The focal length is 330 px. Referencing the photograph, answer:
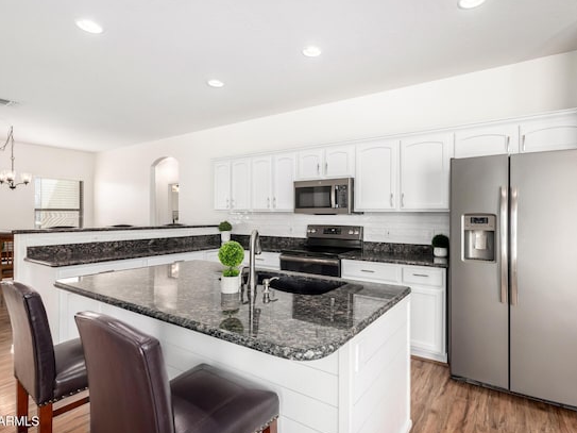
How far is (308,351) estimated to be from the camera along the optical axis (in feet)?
3.22

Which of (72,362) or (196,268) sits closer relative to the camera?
(72,362)

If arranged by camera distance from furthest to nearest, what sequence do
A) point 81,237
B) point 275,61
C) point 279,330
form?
point 81,237 → point 275,61 → point 279,330

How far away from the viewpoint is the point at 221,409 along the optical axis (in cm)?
117

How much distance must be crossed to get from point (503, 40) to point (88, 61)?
11.6 ft

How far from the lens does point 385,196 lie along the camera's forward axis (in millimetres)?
3368

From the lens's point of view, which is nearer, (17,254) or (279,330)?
(279,330)

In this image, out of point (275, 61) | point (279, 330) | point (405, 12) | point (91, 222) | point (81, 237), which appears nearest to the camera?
point (279, 330)

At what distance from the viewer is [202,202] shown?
5606 millimetres

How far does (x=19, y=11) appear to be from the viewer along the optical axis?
7.54 feet

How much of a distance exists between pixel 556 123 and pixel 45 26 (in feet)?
12.9

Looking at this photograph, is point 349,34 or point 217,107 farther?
point 217,107

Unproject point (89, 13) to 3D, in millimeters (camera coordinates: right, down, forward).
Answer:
(-1345, -1380, 2287)

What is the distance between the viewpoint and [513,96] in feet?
9.71

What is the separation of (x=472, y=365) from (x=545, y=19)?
2602 mm

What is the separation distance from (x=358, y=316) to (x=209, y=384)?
65 cm

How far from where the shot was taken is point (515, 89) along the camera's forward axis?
295cm

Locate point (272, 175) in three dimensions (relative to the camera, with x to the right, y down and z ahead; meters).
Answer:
(-0.20, -0.54, 4.28)

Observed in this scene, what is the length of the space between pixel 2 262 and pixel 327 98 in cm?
550

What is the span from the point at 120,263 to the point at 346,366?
9.74 feet

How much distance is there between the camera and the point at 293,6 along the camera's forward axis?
216cm

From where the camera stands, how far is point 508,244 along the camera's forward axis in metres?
2.31

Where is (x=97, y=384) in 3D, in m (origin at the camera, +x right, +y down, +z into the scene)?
(-0.65, 0.57, 1.15)
